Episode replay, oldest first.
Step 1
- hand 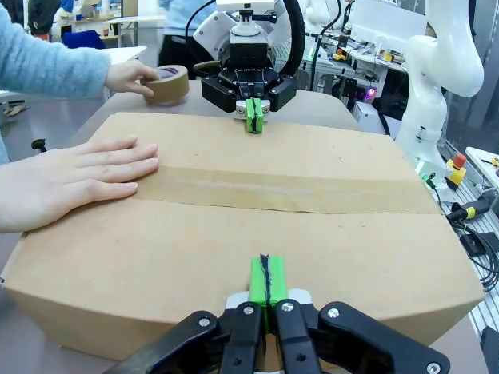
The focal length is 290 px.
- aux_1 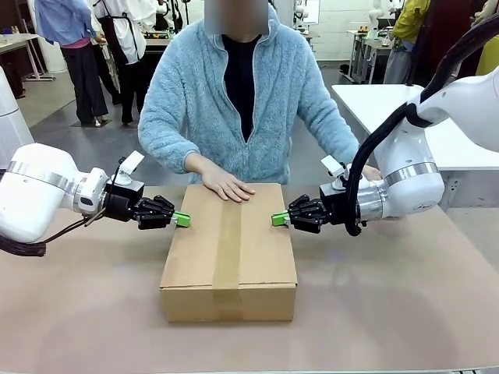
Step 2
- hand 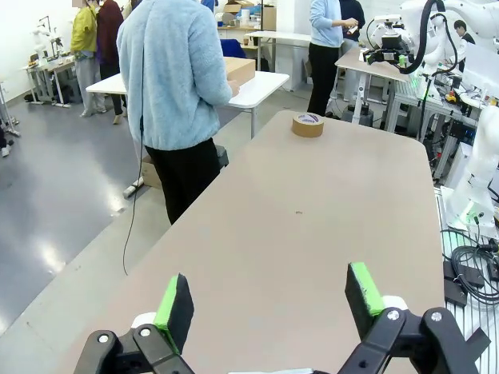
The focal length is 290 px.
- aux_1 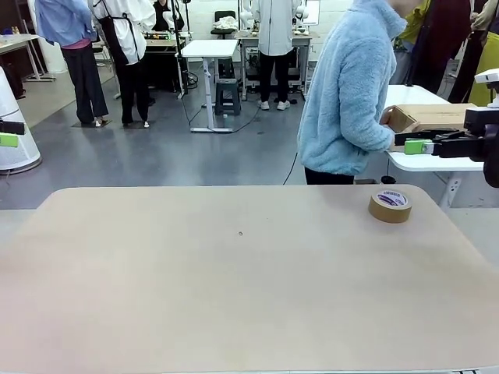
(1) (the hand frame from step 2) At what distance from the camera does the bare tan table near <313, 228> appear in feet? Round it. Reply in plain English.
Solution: 2 feet or so.
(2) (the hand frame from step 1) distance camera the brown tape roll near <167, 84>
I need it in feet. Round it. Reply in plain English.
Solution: Estimated at 2 feet.
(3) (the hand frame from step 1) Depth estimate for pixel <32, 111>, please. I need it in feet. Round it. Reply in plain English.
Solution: Looks like 8 feet.
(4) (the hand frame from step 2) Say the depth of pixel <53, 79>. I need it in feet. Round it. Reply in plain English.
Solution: Depth: 12 feet.
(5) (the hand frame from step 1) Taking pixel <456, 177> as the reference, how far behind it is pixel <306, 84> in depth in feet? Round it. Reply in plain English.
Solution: 5 feet more distance.
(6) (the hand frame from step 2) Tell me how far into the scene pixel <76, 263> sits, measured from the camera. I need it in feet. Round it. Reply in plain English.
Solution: It's about 5 feet away.
